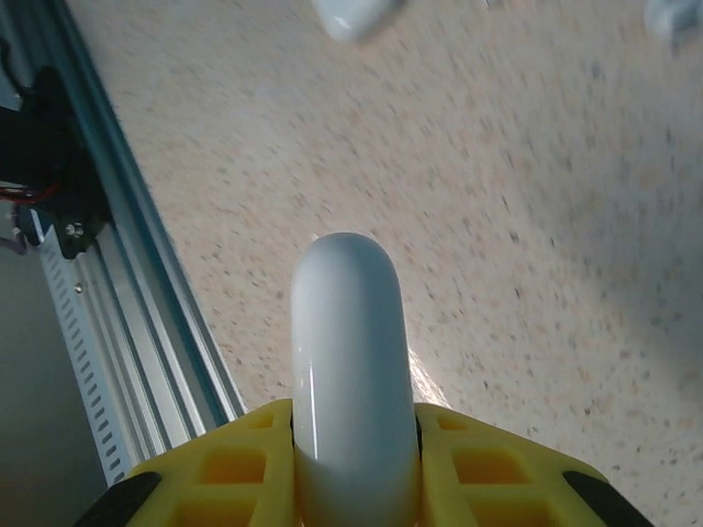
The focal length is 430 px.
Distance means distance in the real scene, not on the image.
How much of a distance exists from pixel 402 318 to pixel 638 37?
0.167 metres

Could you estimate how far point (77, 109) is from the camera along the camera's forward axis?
0.397 m

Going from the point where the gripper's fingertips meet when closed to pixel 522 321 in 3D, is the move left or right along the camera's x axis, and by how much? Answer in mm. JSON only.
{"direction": "right", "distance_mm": 72}

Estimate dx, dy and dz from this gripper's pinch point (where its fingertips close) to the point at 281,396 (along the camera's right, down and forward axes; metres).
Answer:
(-0.043, 0.041, 0.160)

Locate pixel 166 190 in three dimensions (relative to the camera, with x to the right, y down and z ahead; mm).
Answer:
(-140, -58, 322)

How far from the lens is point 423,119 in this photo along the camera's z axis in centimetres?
21.4

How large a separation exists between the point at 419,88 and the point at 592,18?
0.257 feet

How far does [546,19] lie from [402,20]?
7.3 centimetres

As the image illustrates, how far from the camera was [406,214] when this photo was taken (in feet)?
0.709

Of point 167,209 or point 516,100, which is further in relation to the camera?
point 167,209

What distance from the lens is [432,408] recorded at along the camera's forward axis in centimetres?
8.5

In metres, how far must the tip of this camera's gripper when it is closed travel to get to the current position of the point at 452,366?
0.117

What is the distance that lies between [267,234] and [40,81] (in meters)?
0.342

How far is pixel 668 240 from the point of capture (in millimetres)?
159

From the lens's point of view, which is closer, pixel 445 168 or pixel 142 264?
pixel 445 168

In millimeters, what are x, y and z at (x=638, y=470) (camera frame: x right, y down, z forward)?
(108, 76, 160)

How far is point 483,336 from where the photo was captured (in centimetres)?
19.3

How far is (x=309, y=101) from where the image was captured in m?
0.253

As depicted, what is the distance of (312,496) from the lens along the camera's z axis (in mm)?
69

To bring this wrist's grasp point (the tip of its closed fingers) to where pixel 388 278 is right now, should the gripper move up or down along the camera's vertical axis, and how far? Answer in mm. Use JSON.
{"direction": "up", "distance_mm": 33}

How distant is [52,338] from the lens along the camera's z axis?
1.366ft

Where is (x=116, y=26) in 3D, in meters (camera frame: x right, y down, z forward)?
(-0.207, -0.211, 0.372)

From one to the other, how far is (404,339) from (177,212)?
10.84 inches

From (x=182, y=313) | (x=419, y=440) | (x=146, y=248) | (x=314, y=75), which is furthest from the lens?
(x=146, y=248)

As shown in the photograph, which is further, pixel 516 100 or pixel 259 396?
pixel 259 396

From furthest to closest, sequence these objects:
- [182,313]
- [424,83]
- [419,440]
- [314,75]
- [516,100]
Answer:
[182,313], [314,75], [424,83], [516,100], [419,440]

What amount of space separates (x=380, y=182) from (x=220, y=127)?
136mm
